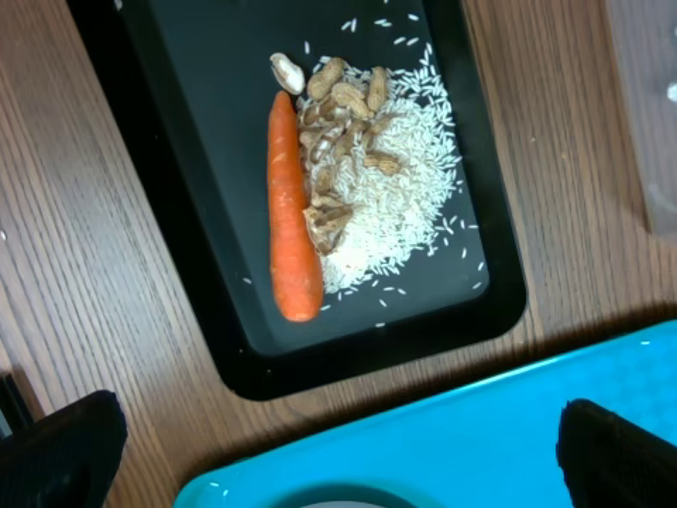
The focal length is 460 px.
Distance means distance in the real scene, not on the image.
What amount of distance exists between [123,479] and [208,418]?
86 millimetres

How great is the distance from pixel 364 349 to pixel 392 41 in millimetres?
188

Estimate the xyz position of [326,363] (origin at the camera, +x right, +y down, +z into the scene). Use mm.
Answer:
(-8, 71, 297)

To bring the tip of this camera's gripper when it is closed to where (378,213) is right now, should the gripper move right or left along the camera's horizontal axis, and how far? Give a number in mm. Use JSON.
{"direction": "right", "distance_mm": 24}

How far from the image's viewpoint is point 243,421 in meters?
0.328

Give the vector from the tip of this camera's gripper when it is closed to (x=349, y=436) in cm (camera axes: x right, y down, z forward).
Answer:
(0.7, 9.6, 23.0)

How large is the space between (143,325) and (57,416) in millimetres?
249

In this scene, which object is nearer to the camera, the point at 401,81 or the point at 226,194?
the point at 401,81

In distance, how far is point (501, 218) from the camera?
0.861ft

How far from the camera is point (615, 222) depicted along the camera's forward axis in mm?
289

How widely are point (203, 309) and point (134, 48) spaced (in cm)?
15.9

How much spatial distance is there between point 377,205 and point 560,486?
25.4 centimetres

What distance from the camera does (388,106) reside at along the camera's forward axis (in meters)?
0.268

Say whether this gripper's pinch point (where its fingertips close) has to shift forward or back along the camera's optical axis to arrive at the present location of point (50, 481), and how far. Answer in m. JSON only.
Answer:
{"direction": "back", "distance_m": 0.022}

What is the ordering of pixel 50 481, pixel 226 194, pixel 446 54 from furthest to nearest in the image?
pixel 226 194 → pixel 446 54 → pixel 50 481

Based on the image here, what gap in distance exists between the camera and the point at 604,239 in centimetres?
29.2

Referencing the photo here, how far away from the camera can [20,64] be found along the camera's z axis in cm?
27.4

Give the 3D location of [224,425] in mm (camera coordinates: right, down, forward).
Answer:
(-82, 123, 329)

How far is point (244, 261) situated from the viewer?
297mm

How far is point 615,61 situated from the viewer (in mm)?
266

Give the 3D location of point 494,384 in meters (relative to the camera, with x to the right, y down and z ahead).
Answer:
(0.107, 0.089, 0.312)

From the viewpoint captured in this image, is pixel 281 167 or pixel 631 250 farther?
pixel 631 250

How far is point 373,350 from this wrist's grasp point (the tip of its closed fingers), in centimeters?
20.2

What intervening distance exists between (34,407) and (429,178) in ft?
1.047

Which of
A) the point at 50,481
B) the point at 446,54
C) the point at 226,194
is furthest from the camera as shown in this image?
the point at 226,194

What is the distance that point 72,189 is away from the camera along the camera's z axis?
11.46 inches

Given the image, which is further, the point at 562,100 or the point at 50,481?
the point at 562,100
